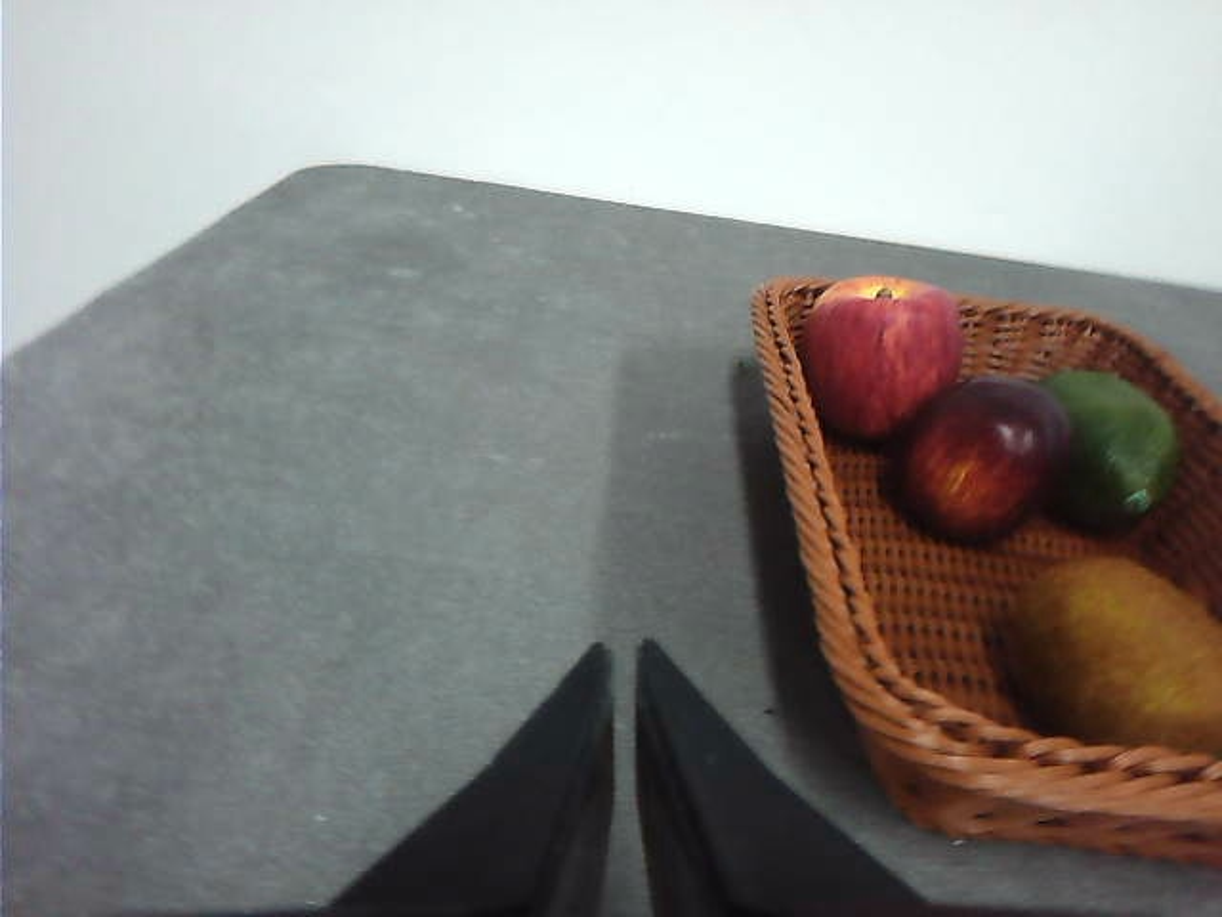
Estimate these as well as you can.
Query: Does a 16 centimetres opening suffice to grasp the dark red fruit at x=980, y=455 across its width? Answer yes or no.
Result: yes
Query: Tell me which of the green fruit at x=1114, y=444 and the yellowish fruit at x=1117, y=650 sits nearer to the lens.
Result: The yellowish fruit is closer.
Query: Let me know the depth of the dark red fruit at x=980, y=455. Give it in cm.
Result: Approximately 31.8 centimetres.
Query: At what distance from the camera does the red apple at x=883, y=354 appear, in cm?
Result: The red apple at x=883, y=354 sits about 36.2 centimetres away.
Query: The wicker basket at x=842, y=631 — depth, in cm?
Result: I'd estimate 21.8 centimetres.
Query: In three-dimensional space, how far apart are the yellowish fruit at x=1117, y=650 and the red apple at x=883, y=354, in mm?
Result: 154 millimetres or so.
